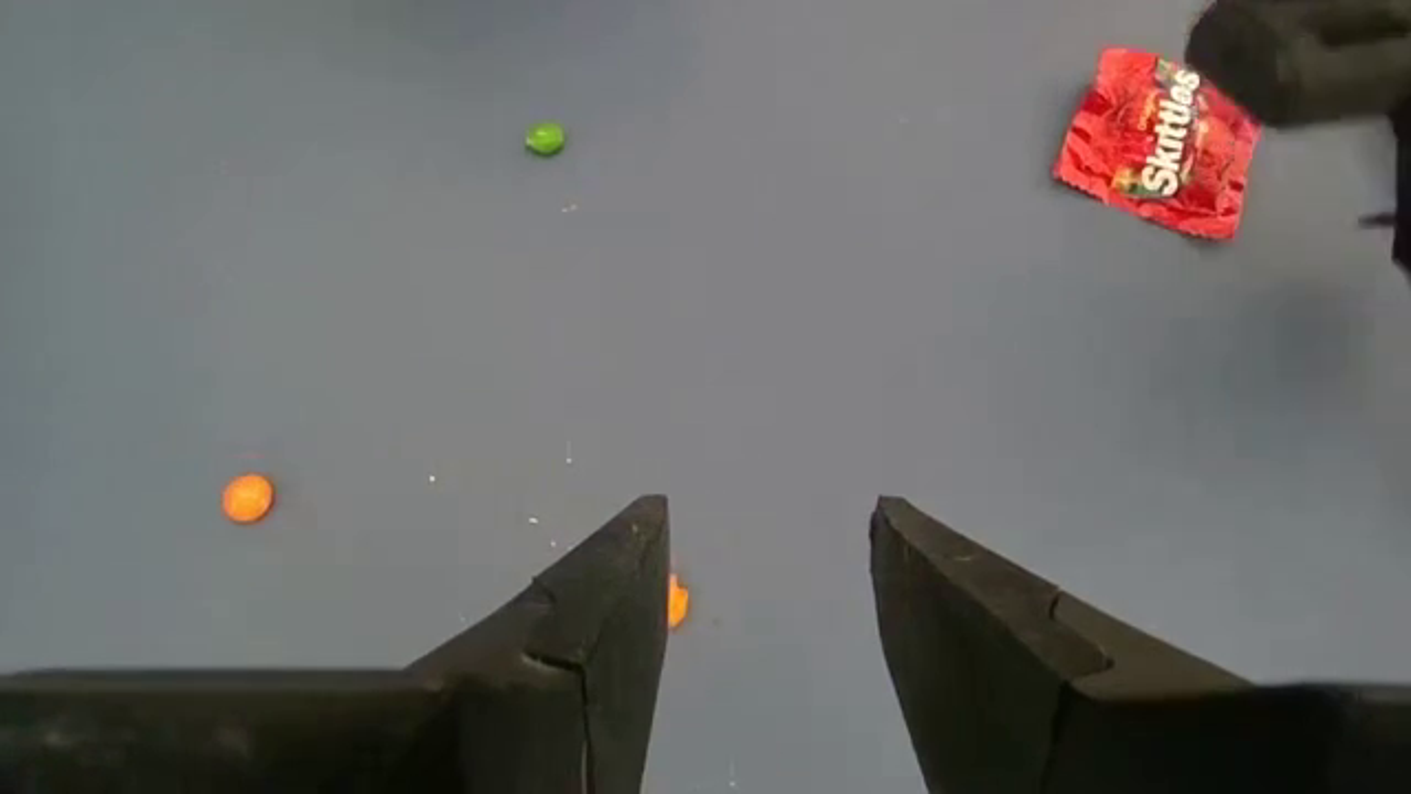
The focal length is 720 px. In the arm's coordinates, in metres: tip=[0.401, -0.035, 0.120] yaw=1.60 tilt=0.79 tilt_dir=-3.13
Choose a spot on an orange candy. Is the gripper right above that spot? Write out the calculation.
Orange candy: at (248, 499)
Going straight down, the gripper lands at: (734, 625)
Gap right in the picture ≈ -0.153 m
Gap up in the picture ≈ 0.034 m
Picture right, in the arm's axes = (cos(yaw), sin(yaw)) = (cos(1.60), sin(1.60)) = (-0.029, 1.000)
Picture up, in the arm's axes = (-sin(yaw), cos(yaw)) = (-1.000, -0.029)
Move = gap right × picture right + gap up × picture up = -0.153 × (-0.029, 1.000) + 0.034 × (-1.000, -0.029) = (-0.030, -0.154) m
Target = tip + move = (0.401, -0.035) + (-0.030, -0.154) = (0.371, -0.189) m
Length of the move = √((-0.030)² + (-0.154)²) = 0.157 m
Lined up (within 0.02 m)? 0.157 ≥ 0.02, so no
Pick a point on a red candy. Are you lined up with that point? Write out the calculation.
Red candy: at (1158, 144)
Going straight down, the gripper lands at: (734, 625)
Gap right in the picture ≈ 0.176 m
Gap up in the picture ≈ 0.188 m
Picture right, in the arm's axes = (cos(yaw), sin(yaw)) = (cos(1.60), sin(1.60)) = (-0.029, 1.000)
Picture up, in the arm's axes = (-sin(yaw), cos(yaw)) = (-1.000, -0.029)
Move = gap right × picture right + gap up × picture up = 0.176 × (-0.029, 1.000) + 0.188 × (-1.000, -0.029) = (-0.193, 0.171) m
Target = tip + move = (0.401, -0.035) + (-0.193, 0.171) = (0.208, 0.136) m
Length of the move = √((-0.193)² + 0.171²) = 0.258 m
Lined up (within 0.02 m)? 0.258 ≥ 0.02, so no
